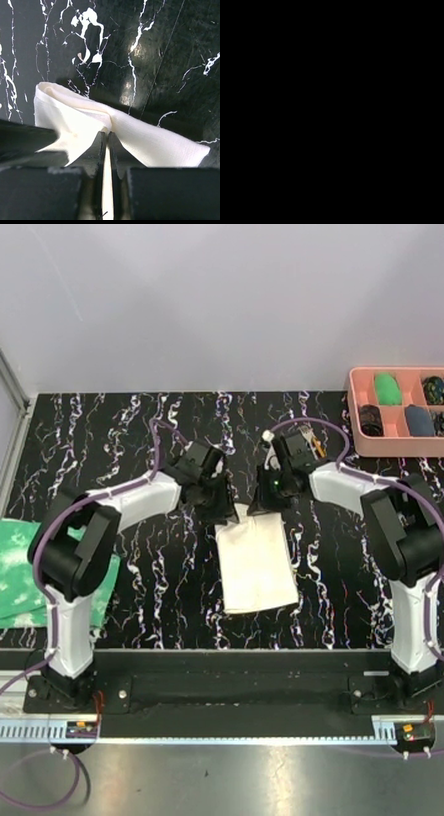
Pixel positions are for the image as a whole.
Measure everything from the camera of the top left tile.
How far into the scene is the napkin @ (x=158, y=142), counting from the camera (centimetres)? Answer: I'd say 13.0 cm.
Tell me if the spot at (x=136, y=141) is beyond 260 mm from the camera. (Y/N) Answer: N
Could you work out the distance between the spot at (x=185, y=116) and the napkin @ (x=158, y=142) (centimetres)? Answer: 2.7 cm or so.
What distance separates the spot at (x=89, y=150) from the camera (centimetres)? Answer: It's roughly 10.0 cm from the lens.
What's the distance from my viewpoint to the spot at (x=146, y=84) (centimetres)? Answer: Approximately 13.0 cm.
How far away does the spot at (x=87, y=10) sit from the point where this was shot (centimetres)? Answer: Around 13.3 cm.
